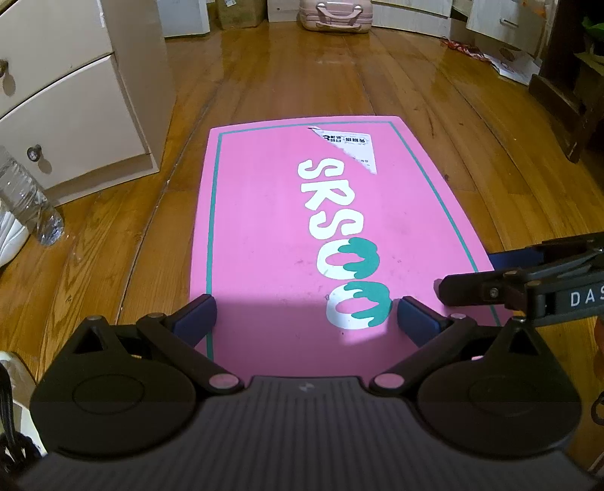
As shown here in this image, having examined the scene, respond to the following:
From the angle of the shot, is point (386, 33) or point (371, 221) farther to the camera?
point (386, 33)

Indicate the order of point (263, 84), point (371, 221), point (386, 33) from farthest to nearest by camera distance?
point (386, 33) > point (263, 84) > point (371, 221)

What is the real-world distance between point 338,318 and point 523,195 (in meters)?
0.429

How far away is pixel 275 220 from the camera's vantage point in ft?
0.617

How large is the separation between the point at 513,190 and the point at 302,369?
0.450 meters

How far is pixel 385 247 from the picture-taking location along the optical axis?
0.175 metres

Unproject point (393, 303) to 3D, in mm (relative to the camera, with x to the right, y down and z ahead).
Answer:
(51, 41, 153)

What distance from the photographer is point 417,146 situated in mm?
243

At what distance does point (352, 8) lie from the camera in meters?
0.779

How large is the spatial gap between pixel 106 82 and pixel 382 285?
1.193 feet

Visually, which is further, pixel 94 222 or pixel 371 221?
pixel 94 222

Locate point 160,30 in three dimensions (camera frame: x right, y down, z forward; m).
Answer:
(-0.302, -0.425, 0.415)

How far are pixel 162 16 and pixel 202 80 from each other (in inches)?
30.97

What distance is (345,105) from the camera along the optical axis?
503 millimetres

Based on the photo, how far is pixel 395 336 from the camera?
14.1cm

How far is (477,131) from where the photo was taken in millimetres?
476

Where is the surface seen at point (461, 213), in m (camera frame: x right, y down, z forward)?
(0.121, -0.015, 0.194)

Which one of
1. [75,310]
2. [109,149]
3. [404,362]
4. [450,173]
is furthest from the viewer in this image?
[450,173]

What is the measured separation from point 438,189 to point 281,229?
0.427 ft

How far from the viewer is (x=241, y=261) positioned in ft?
0.557

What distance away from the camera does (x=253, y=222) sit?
0.187 m

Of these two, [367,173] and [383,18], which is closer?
[367,173]

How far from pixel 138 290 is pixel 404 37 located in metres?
1.219
